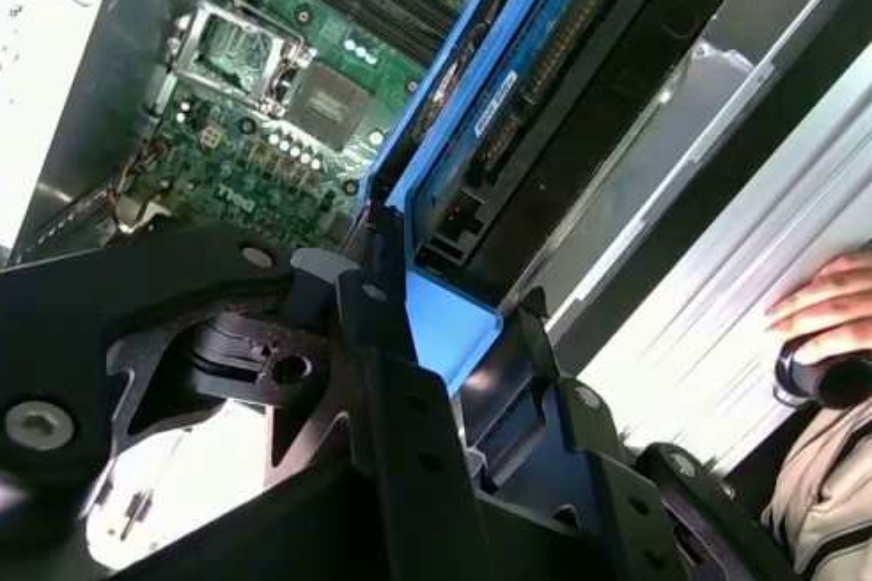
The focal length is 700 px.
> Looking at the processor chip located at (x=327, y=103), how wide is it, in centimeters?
4.1 centimeters.
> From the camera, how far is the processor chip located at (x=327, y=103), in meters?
0.426 meters.
